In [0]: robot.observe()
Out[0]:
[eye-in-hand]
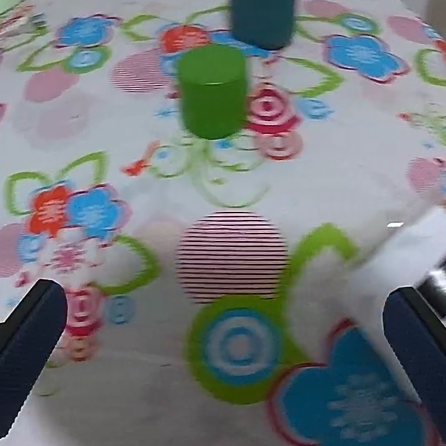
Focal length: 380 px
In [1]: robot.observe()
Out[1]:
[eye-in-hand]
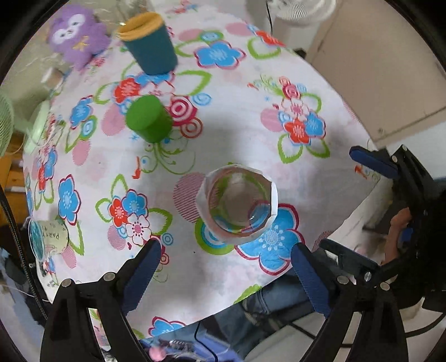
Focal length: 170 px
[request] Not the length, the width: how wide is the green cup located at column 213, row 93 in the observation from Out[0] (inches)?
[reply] About 1.8 in, judging by the image.
